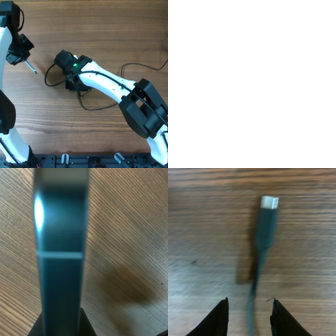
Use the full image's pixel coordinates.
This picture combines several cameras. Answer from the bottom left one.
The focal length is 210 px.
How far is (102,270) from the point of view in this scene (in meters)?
0.25

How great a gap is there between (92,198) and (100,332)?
18.5cm

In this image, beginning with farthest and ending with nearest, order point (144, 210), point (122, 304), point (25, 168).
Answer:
point (122, 304)
point (144, 210)
point (25, 168)

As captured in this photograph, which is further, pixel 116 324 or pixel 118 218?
pixel 116 324

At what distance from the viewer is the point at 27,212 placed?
218 mm

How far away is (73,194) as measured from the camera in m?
0.04

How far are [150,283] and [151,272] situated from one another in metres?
0.02

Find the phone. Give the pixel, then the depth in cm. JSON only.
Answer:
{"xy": [60, 225], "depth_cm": 4.3}

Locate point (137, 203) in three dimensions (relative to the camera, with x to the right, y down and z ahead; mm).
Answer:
(56, -51, 224)

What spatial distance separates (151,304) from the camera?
0.28m

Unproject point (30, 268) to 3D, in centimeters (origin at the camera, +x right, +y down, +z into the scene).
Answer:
(-6.5, 2.0, 24.7)

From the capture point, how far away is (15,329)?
0.28m

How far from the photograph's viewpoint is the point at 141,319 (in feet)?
0.95

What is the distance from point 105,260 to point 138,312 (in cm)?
9.1

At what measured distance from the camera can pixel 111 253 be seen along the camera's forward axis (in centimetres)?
24.6

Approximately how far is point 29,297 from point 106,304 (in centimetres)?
10.0

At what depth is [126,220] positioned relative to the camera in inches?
9.08

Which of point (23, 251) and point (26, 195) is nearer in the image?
point (26, 195)
